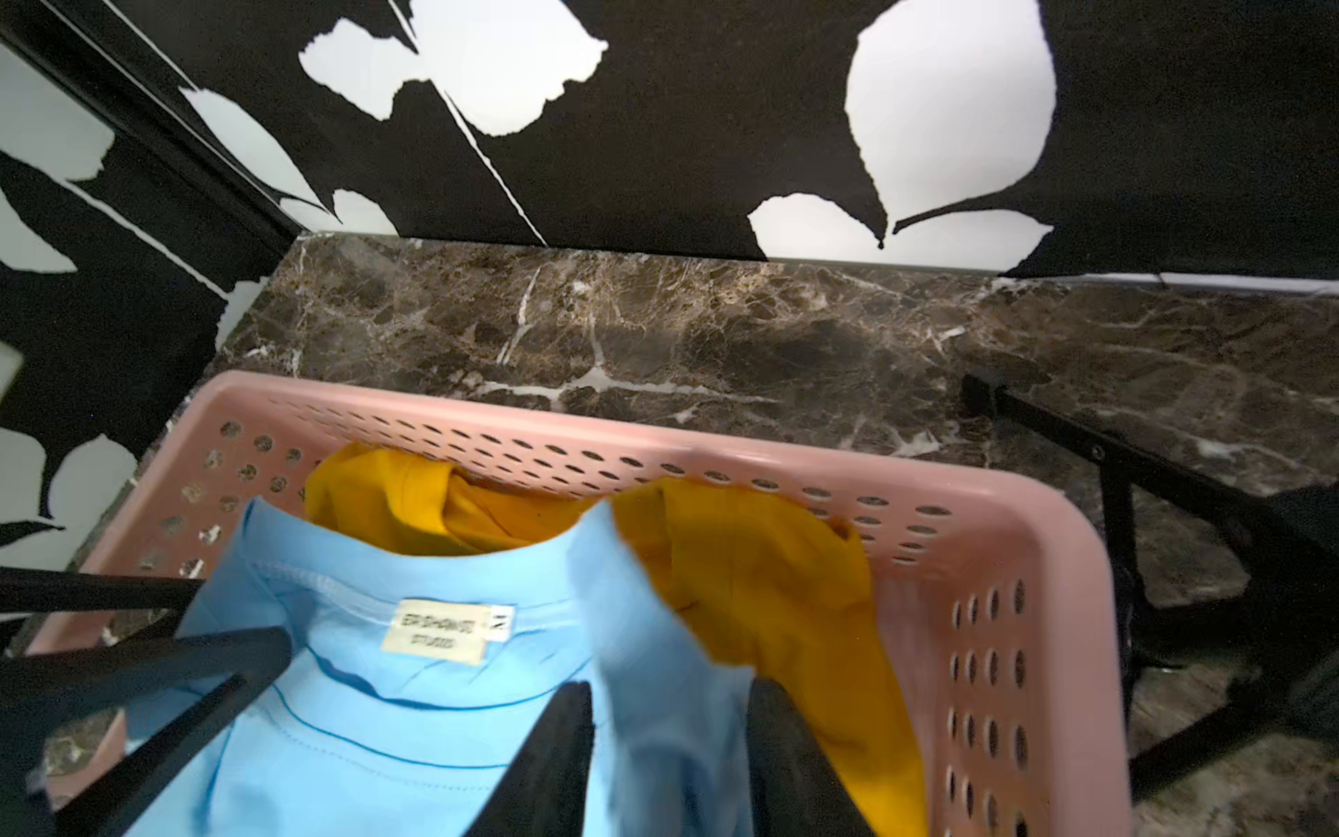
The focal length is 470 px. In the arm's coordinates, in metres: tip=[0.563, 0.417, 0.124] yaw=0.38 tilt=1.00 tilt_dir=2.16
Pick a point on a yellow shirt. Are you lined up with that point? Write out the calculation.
Yellow shirt: pixel (755, 570)
Spot straight below the gripper: (747, 699)
Offset right in the image ≈ 0.014 m
Offset up in the image ≈ 0.032 m
Image right, in the arm's axes = (cos(yaw), sin(yaw)) = (cos(0.38), sin(0.38)) = (0.929, 0.371)
Image up, in the arm's axes = (-sin(yaw), cos(yaw)) = (-0.371, 0.929)
Move = offset right × image right + offset up × image up = 0.014 × (0.929, 0.371) + 0.032 × (-0.371, 0.929) = (0.001, 0.035) m
Target = tip + move = (0.563, 0.417) + (0.001, 0.035) = (0.564, 0.452) m
Length of the move = √(0.001² + 0.035²) = 0.035 m
Lined up (within 0.02 m)? 0.035 ≥ 0.02, so no
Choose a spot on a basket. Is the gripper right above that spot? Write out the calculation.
Basket: pixel (987, 559)
Spot straight below the gripper: (747, 699)
Offset right in the image ≈ 0.077 m
Offset up in the image ≈ 0.032 m
Image right, in the arm's axes = (cos(yaw), sin(yaw)) = (cos(0.38), sin(0.38)) = (0.929, 0.371)
Image up, in the arm's axes = (-sin(yaw), cos(yaw)) = (-0.371, 0.929)
Move = offset right × image right + offset up × image up = 0.077 × (0.929, 0.371) + 0.032 × (-0.371, 0.929) = (0.060, 0.058) m
Target = tip + move = (0.563, 0.417) + (0.060, 0.058) = (0.623, 0.475) m
Length of the move = √(0.060² + 0.058²) = 0.083 m
Lined up (within 0.02 m)? 0.083 ≥ 0.02, so no
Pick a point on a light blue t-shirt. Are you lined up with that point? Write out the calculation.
Light blue t-shirt: pixel (379, 742)
Spot straight below the gripper: (747, 699)
Offset right in the image ≈ -0.114 m
Offset up in the image ≈ -0.013 m
Image right, in the arm's axes = (cos(yaw), sin(yaw)) = (cos(0.38), sin(0.38)) = (0.929, 0.371)
Image up, in the arm's axes = (-sin(yaw), cos(yaw)) = (-0.371, 0.929)
Move = offset right × image right + offset up × image up = -0.114 × (0.929, 0.371) + (-0.013) × (-0.371, 0.929) = (-0.101, -0.054) m
Target = tip + move = (0.563, 0.417) + (-0.101, -0.054) = (0.462, 0.363) m
Length of the move = √((-0.101)² + (-0.054)²) = 0.115 m
Lined up (within 0.02 m)? 0.115 ≥ 0.02, so no
